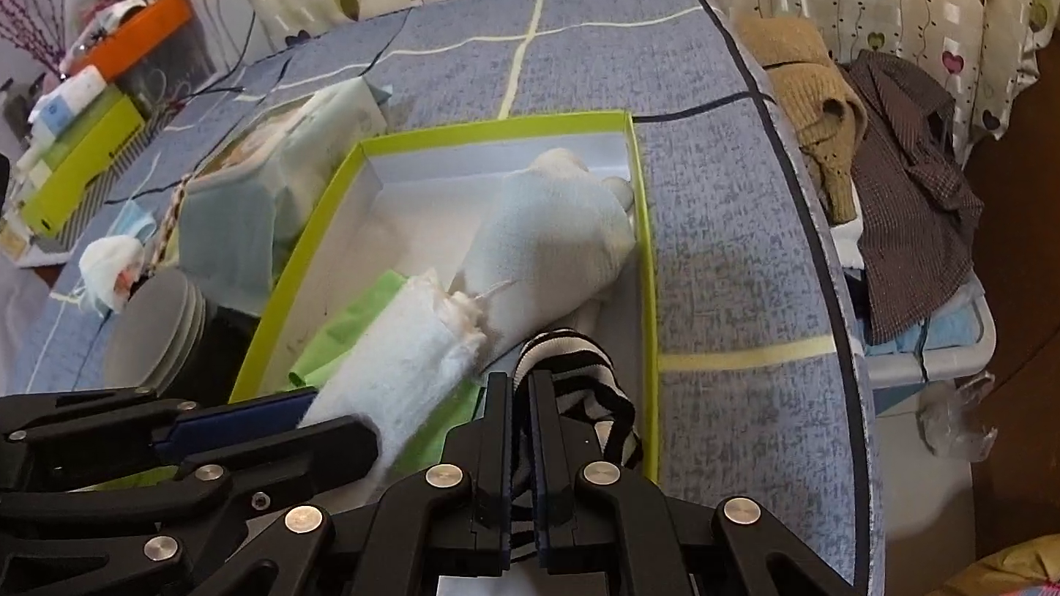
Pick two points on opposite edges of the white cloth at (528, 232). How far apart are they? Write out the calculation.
Real span ≈ 4.7 cm
Edges: (500, 188), (576, 307)
Apparent span = sqrt((576 - 500)^2 + (307 - 188)^2) = 141 px
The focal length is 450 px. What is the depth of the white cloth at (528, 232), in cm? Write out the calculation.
Depth = focal length * real span / apparent span = 450 * 4.7 / 141 = 15.0 cm
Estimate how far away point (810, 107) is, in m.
0.33
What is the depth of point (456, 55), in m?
0.37
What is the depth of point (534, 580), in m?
0.12
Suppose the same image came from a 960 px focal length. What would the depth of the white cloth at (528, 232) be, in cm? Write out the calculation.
Depth = focal length * real span / apparent span = 960 * 4.7 / 141 = 32.0 cm
